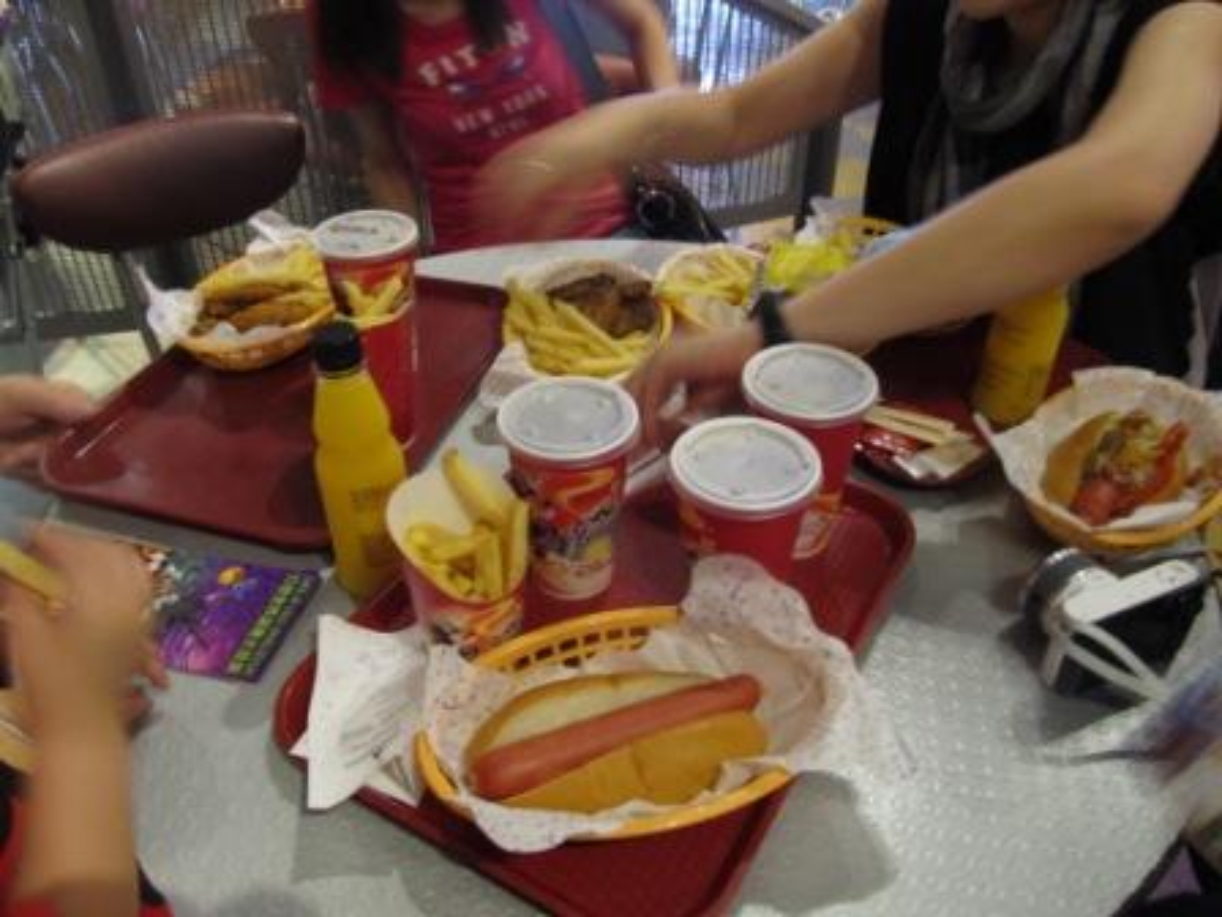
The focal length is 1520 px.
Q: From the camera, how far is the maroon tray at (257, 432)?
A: About 118.3 centimetres from the camera.
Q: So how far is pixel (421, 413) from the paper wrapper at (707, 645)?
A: They're about 37.1 centimetres apart.
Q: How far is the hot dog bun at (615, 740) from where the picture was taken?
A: Close to 86.9 centimetres.
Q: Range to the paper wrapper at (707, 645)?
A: Maybe 93.5 centimetres.
